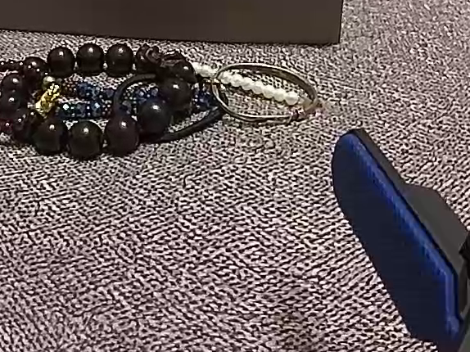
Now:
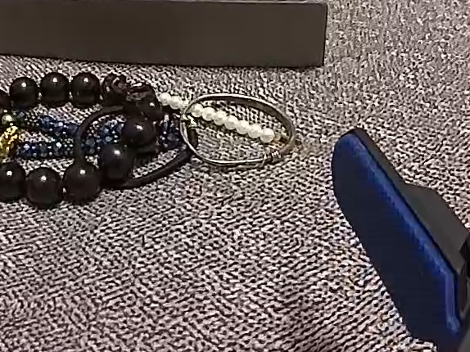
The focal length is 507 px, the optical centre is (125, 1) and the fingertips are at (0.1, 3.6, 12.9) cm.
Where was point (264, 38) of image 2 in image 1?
[286, 15]
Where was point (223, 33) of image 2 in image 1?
[248, 10]
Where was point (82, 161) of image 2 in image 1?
[121, 117]
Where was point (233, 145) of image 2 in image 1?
[261, 106]
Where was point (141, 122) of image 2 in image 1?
[176, 83]
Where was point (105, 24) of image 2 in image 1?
[136, 6]
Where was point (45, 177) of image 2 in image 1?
[87, 129]
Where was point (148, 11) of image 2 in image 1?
out of view
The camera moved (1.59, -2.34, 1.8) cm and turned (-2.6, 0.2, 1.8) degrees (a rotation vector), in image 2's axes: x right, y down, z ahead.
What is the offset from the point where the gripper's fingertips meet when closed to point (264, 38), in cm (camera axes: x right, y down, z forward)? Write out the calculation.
Match in image 1: (286, 15)
Lens distortion: small
Corrected for the turn = (286, 15) rotated by (2.6, -0.2, -1.8) degrees = (284, -13)
Shift in y = -13 - 38 = -51 px
Pixels from centre = -13 - 1 = -14 px
Depth = (focal length · move down - pixels from centre · move ahead) / shift = (507 · (-2.34) - (-14) · 1.8) / (-51) = (-1186.38 - (-25.2)) / (-51) = -1161.18 / (-51) = 22.8 cm
Right of the camera ≈ 6.4 cm
Down from the camera ≈ 1.7 cm
Offset = (right, down, depth) - fingertips = (6.4, 1.7, 22.8) - (0.1, 3.6, 12.9) = (6.3, -1.9, 9.9) cm
Between the fingers? no
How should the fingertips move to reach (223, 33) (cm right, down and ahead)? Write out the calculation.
Match in image 1: (248, 10)
Lens distortion: small
Corrected for the turn = (248, 10) rotated by (2.6, -0.2, -1.8) degrees = (246, -17)
Shift in y = -17 - 33 = -50 px
Pixels from centre = -17 - 1 = -18 px
Depth = (focal length · move down - pixels from centre · move ahead) / shift = (507 · (-2.34) - (-18) · 1.8) / (-50) = (-1186.38 - (-32.4)) / (-50) = -1153.98 / (-50) = 23.1 cm
Right of the camera = (x - centre x) · depth / focal length = (223 - 125) · 23.1 / 507 = 4.5 cm
Down from the camera = (y - centre y) · depth / focal length = (33 - 1) · 23.1 / 507 = 1.5 cm
Offset = (right, down, depth) - fingertips = (4.5, 1.5, 23.1) - (0.1, 3.6, 12.9) = (4.4, -2.1, 10.2) cm
Between the fingers? no
